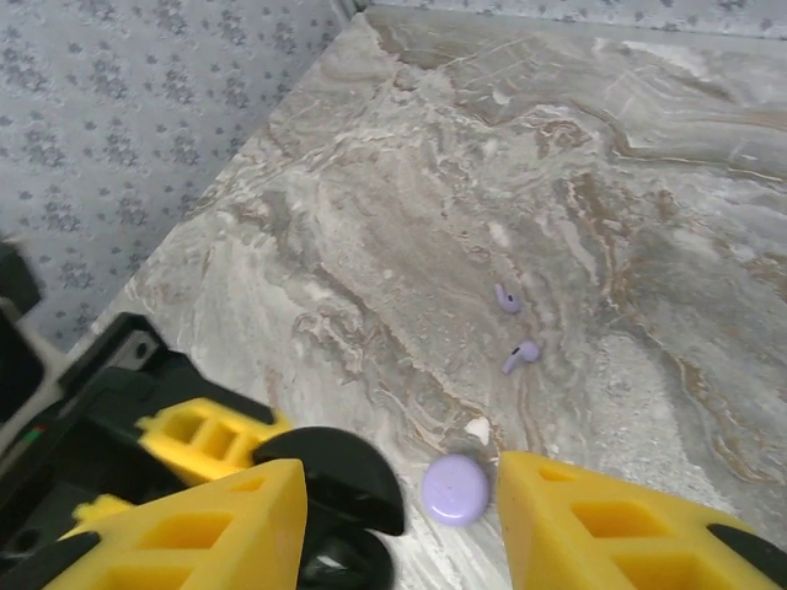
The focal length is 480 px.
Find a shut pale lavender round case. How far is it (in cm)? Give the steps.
Location: (456, 488)
Edge pixels: (456, 454), (456, 525)
Size in the image = 525 - 454 = 71 px
Real size ~ 4.8 cm
Distance = focal length * real size / size in the image = 480 * 4.8 / 71 = 32.5 cm
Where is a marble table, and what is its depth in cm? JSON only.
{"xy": [640, 184], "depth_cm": 41.0}
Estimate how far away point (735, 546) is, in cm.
5.7
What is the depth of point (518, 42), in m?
0.557
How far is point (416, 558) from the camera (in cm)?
34.8
